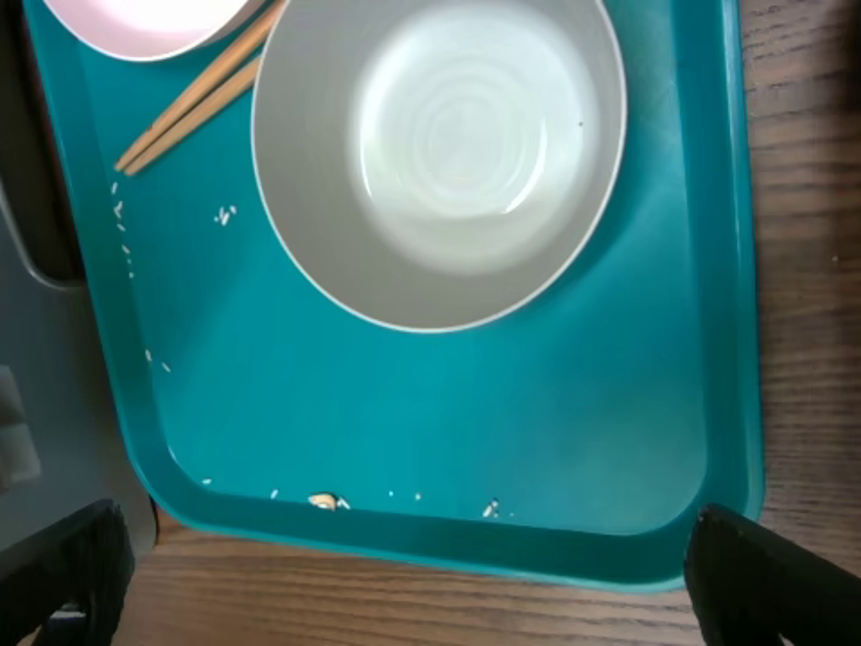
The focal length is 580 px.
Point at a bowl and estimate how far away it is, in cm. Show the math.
Location: (440, 106)
Edge pixels: (255, 165), (617, 165)
Apparent span = 617 − 255 = 362 px
Physical span ≈ 12.4 cm
Depth = focal length × physical span / apparent span = 580 × 12.4 / 362 = 19.9 cm
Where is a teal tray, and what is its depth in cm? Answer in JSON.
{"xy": [573, 411], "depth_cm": 21.6}
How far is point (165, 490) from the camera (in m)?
0.32
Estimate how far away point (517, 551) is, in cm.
22.8
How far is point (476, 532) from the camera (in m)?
0.24
